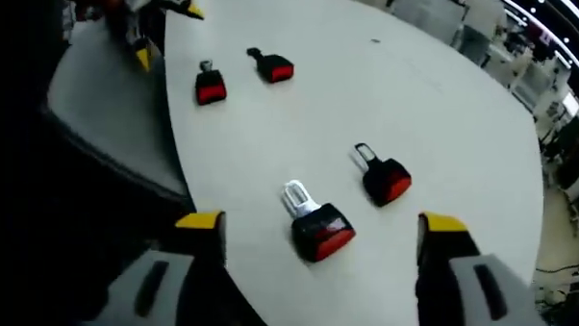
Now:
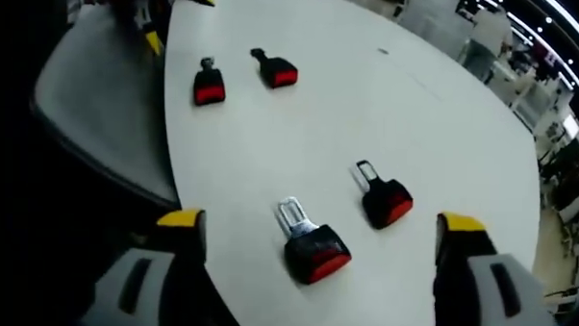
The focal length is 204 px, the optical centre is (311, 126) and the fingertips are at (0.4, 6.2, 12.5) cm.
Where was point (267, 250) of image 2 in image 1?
[275, 232]
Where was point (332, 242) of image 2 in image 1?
[336, 220]
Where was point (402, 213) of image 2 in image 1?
[402, 190]
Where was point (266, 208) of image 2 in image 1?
[271, 193]
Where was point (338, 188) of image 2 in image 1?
[338, 170]
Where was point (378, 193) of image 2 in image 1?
[376, 173]
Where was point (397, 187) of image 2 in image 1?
[395, 165]
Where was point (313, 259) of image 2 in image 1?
[318, 238]
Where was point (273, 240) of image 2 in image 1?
[280, 223]
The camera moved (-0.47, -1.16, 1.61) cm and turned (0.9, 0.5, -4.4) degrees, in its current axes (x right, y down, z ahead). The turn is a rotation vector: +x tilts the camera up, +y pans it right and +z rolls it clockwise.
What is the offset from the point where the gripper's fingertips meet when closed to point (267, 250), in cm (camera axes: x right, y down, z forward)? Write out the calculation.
In image 1: (275, 232)
Lens distortion: too large to triangulate
Depth ≈ 16.3 cm
Right of the camera ≈ -4.1 cm
Down from the camera ≈ 11.7 cm
From the fingertips = (right, down, depth) - fingertips = (-4.1, 11.7, 16.3) - (0.4, 6.2, 12.5) = (-4.5, 5.5, 3.8) cm
Between the fingers? no
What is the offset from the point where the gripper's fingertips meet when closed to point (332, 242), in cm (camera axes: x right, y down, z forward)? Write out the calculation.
In image 1: (336, 220)
Lens distortion: too large to triangulate
Depth ≈ 15.7 cm
Right of the camera ≈ 1.8 cm
Down from the camera ≈ 10.2 cm
From the fingertips = (right, down, depth) - fingertips = (1.8, 10.2, 15.7) - (0.4, 6.2, 12.5) = (1.4, 4.0, 3.2) cm
Between the fingers? no
